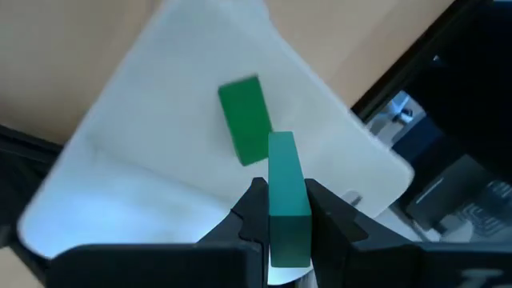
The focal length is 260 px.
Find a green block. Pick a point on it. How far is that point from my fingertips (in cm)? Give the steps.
Where the fingertips would meet: at (282, 191), depth: about 11.0 cm
Green block: at (241, 94), depth: about 18.0 cm
Forward = object depth - fingertip depth = 18.0 - 11.0 = 7.0 cm
Right of the fingertips: about -2.2 cm
Down from the fingertips: about -5.5 cm
Total distance = sqrt(forward^2 + right^2 + down^2) = sqrt(7.0^2 + (-2.2)^2 + (-5.5)^2) = 9.2 cm
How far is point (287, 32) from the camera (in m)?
0.17
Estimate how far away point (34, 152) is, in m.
0.14
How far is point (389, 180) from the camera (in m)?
0.19
